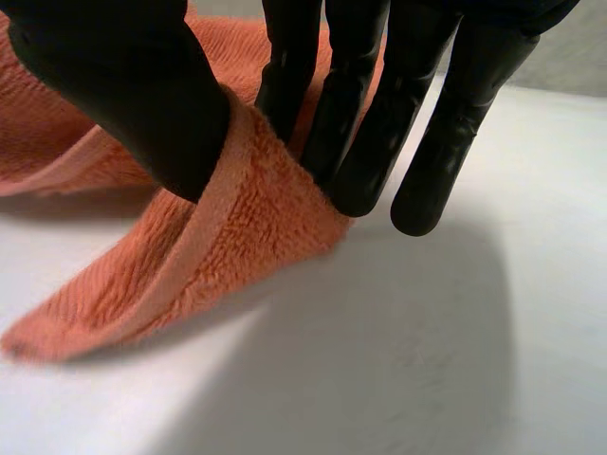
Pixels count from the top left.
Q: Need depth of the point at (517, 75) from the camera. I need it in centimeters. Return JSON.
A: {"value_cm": 52}
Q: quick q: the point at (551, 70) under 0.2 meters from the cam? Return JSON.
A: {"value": false}
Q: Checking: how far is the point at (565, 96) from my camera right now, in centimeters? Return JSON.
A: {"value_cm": 48}
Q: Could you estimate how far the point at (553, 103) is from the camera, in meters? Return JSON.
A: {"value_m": 0.45}
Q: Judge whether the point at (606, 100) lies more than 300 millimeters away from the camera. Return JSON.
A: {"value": true}
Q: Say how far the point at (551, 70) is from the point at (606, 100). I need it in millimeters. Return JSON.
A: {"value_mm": 77}
